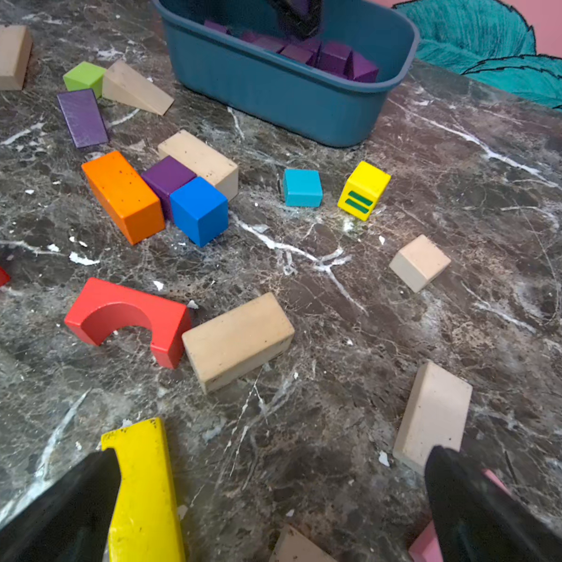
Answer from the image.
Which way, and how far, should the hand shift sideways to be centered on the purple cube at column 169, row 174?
7.5 centimeters left
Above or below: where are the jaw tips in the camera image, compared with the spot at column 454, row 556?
above
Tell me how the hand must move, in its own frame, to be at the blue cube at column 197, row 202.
5.1 centimeters left, 3.9 centimeters up and 16.4 centimeters forward
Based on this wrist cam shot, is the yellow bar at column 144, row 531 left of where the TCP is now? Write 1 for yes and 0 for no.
1
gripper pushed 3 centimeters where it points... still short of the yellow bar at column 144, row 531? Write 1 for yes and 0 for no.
0
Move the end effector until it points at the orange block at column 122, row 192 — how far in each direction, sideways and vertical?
10.3 centimeters left and 4.6 centimeters up
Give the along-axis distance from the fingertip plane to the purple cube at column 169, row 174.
18.3 centimeters
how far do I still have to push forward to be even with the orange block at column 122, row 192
16.4 centimeters
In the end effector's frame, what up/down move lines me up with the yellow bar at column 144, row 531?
7.0 centimeters down
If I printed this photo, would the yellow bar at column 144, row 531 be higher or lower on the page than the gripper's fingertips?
lower
